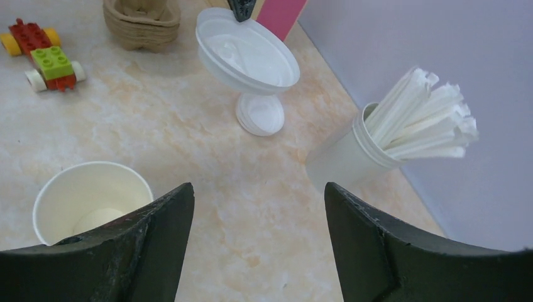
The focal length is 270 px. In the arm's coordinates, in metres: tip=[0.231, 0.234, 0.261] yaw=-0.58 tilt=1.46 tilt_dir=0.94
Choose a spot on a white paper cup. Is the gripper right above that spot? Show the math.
White paper cup: pixel (97, 191)
Going straight down, the gripper lands at: (174, 268)
Error right in the image ≈ -0.101 m
Error up in the image ≈ 0.058 m
Image right, in the arm's axes = (cos(yaw), sin(yaw)) = (cos(-0.58), sin(-0.58)) = (0.836, -0.548)
Image up, in the arm's axes = (-sin(yaw), cos(yaw)) = (0.548, 0.836)
Move = error right × image right + error up × image up = -0.101 × (0.836, -0.548) + 0.058 × (0.548, 0.836) = (-0.053, 0.104) m
New position = tip + move = (0.231, 0.234) + (-0.053, 0.104) = (0.178, 0.338) m
Length of the move = √((-0.053)² + 0.104²) = 0.117 m
Lined up (within 0.02 m)? 0.117 ≥ 0.02, so no
